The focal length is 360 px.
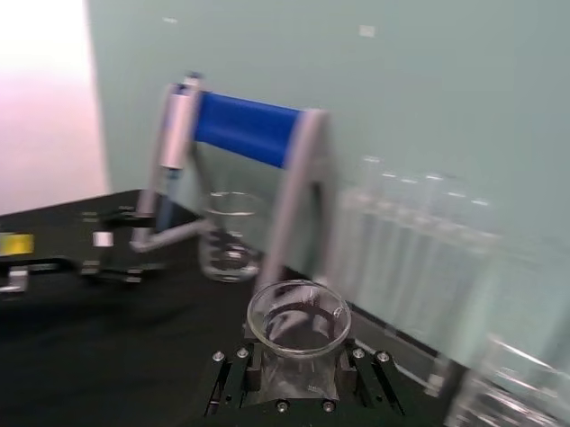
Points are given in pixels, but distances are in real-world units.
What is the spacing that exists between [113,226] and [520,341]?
1.536 feet

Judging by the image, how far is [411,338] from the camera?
0.462 m

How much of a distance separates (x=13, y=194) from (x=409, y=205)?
1003 mm

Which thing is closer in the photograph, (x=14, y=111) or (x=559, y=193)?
(x=559, y=193)

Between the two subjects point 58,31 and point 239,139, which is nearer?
point 239,139

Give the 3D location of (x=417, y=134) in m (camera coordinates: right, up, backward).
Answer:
(0.149, 0.090, -0.401)

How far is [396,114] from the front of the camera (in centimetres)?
41.2

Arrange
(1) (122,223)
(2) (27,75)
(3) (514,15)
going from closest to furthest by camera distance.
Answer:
(3) (514,15) → (1) (122,223) → (2) (27,75)

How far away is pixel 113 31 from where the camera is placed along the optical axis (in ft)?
2.661

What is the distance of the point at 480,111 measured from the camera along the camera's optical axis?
13.84 inches

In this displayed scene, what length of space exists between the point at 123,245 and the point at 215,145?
0.882ft

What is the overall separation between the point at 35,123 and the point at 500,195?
102.8 centimetres

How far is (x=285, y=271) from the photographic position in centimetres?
58.6

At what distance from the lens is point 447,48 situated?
0.358 metres

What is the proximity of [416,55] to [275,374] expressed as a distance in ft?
1.196

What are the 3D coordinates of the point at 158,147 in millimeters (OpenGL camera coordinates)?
(-198, 103, -550)

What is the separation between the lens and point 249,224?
0.517 meters

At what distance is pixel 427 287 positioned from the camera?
0.432 m

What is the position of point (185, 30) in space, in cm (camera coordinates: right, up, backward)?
(-17.9, 33.2, -63.5)

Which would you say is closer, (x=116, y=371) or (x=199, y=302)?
(x=116, y=371)

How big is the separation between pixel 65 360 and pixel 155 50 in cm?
60.0

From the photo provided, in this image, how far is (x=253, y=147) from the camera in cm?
43.8

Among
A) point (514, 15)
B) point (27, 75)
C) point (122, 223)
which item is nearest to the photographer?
point (514, 15)
